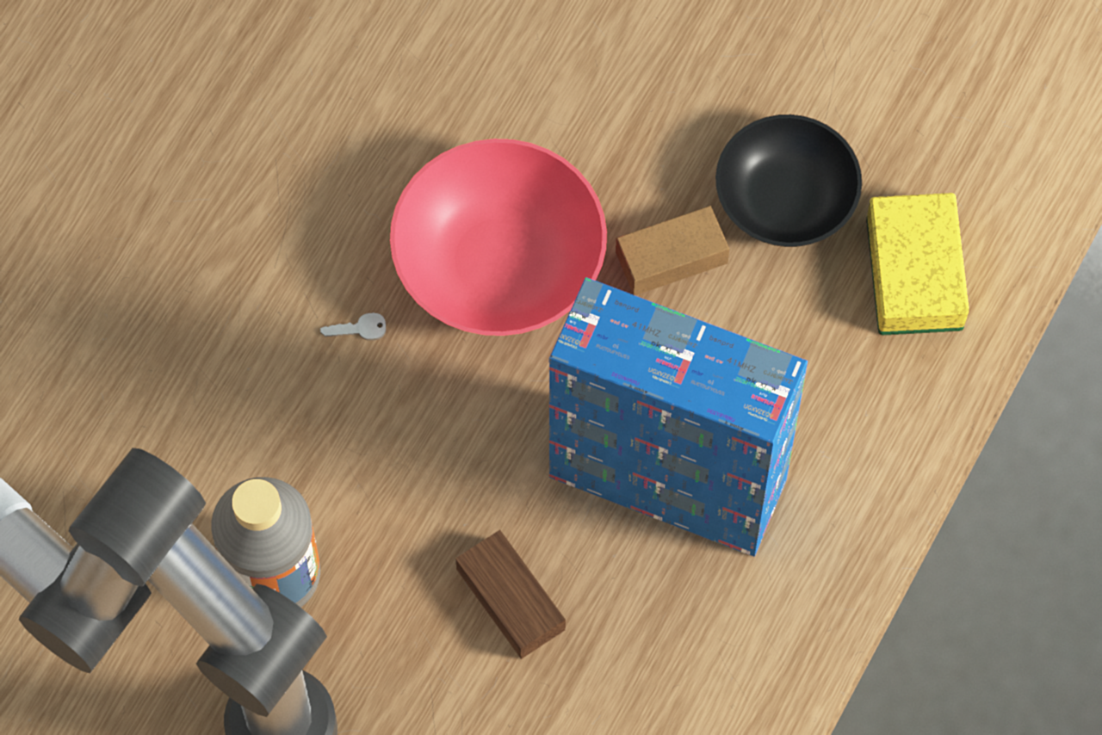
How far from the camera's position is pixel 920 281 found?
2336 mm

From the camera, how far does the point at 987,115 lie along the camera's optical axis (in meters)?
2.42

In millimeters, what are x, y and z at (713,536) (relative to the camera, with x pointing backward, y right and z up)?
(-2292, 108, -113)

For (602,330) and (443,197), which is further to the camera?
(443,197)

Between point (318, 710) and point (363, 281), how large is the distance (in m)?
0.32

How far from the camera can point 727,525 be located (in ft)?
7.42

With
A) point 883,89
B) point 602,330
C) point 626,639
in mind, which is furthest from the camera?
point 883,89

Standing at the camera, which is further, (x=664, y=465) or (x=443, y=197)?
(x=443, y=197)

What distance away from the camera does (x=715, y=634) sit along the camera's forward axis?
227.5cm

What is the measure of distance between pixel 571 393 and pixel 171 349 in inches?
13.20

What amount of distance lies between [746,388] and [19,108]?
2.028 feet

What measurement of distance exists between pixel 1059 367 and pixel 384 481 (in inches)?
38.53

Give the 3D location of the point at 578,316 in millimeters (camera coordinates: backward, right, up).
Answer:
(-2132, 17, 32)

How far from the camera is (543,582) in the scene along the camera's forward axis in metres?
2.29

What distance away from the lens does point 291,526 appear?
2189mm

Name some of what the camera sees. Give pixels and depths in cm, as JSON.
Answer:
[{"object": "block", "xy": [510, 594], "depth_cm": 226.2}, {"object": "bowl", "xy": [789, 180], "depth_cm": 239.8}]

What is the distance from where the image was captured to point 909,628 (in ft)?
9.88

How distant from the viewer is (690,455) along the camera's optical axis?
2.17 metres
